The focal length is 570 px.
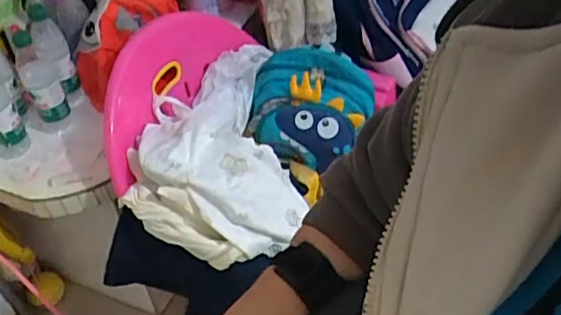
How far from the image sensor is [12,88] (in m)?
1.082

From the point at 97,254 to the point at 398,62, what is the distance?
845 mm

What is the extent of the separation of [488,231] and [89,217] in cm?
99.4

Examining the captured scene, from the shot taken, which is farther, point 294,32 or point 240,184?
point 294,32

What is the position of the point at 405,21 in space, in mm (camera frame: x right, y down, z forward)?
(307, -333, 1388)

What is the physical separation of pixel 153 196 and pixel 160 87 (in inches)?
10.89

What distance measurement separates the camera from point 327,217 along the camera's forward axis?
47.9cm

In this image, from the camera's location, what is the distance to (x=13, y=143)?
1.058 meters

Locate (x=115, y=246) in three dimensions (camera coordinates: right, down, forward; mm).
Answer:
(-299, 161, 1022)

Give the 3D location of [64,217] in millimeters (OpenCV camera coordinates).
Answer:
(-412, 113, 1076)

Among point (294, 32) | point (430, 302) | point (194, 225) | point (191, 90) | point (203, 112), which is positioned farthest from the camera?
point (294, 32)

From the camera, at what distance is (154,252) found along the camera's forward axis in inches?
40.57

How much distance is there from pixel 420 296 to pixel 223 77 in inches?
37.27

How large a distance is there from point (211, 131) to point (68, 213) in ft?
1.069

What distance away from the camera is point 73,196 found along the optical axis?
1.047m

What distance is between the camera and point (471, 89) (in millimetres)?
241

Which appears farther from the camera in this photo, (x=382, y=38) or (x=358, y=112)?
(x=382, y=38)

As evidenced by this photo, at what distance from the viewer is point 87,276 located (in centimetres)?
148.2

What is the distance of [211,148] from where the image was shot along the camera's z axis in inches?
38.18

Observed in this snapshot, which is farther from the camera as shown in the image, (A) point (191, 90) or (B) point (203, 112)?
(A) point (191, 90)

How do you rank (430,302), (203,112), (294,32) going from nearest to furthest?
(430,302) < (203,112) < (294,32)

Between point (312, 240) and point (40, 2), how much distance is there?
0.918 m

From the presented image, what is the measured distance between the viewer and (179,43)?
1.115 metres
